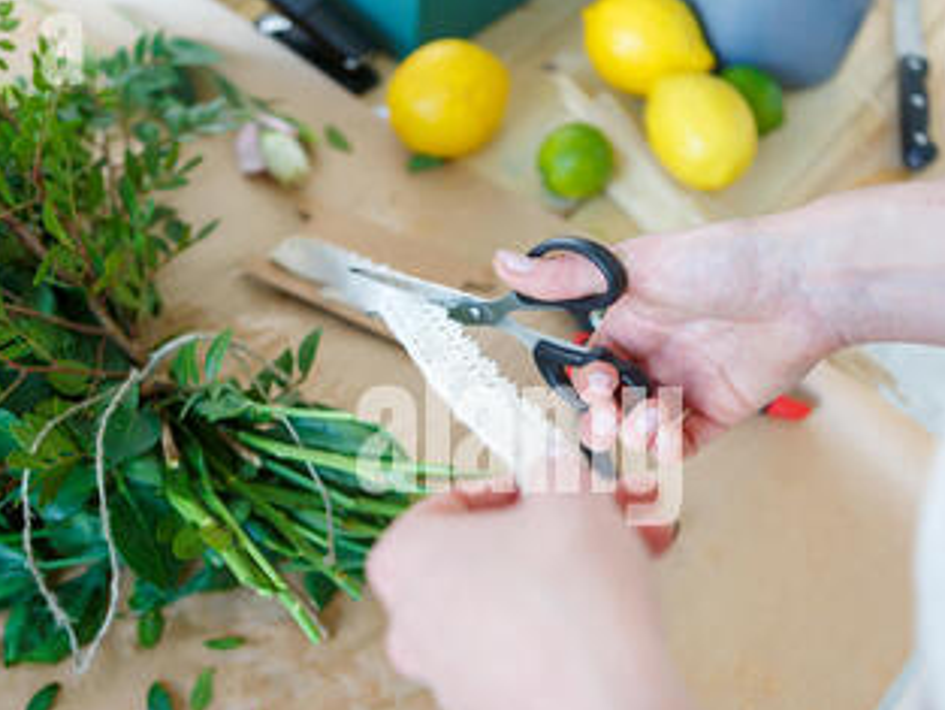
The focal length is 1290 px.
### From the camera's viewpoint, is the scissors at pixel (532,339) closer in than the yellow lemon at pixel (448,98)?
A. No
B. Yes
B

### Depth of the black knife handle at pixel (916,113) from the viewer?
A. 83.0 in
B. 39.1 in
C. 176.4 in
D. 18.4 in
B

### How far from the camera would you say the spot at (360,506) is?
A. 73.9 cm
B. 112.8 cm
A

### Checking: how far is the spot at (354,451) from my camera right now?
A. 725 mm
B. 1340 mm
A

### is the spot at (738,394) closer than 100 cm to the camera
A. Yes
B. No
A

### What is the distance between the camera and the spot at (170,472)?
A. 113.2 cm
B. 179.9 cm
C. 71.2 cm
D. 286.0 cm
C

